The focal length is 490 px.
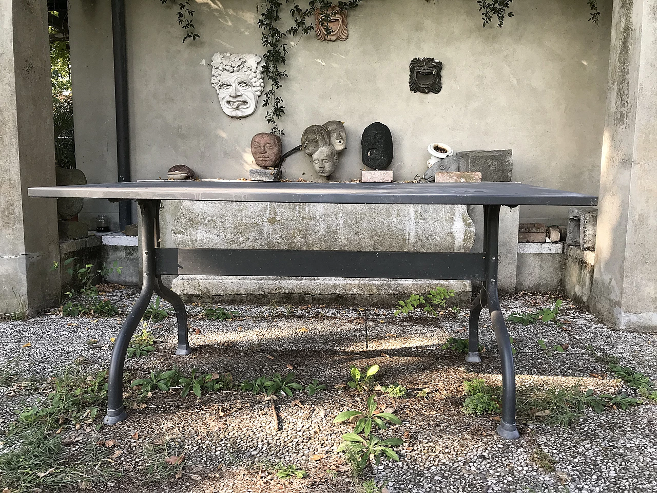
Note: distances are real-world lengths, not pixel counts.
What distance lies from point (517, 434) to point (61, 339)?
2.71 metres

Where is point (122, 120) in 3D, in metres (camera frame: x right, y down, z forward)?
(-2.10, -1.28, 4.96)

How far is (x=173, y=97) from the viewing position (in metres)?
5.05

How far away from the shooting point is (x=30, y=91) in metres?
3.48

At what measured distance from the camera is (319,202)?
66.2 inches

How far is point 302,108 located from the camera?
16.5 feet

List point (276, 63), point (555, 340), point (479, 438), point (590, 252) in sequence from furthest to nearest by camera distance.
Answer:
point (276, 63) > point (590, 252) > point (555, 340) > point (479, 438)

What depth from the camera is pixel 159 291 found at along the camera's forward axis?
242 centimetres

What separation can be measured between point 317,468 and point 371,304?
2259mm

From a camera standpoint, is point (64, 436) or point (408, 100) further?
point (408, 100)

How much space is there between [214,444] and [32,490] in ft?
1.98

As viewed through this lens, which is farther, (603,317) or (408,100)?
(408,100)

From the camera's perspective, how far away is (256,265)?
7.64 feet

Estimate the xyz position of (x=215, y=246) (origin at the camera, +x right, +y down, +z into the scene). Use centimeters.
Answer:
(-91, 0, 392)

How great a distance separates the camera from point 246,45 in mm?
4969

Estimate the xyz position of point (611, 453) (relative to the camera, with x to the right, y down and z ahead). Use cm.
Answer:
(106, 78, 182)

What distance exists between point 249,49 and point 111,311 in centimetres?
295

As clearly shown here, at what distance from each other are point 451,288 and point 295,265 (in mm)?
1914

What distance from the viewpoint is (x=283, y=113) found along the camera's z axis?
16.5 ft

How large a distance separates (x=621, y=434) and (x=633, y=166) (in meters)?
1.87

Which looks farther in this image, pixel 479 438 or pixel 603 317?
pixel 603 317

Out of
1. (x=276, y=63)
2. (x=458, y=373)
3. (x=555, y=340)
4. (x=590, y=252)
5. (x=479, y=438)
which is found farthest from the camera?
(x=276, y=63)

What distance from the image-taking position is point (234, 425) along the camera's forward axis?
6.63 ft
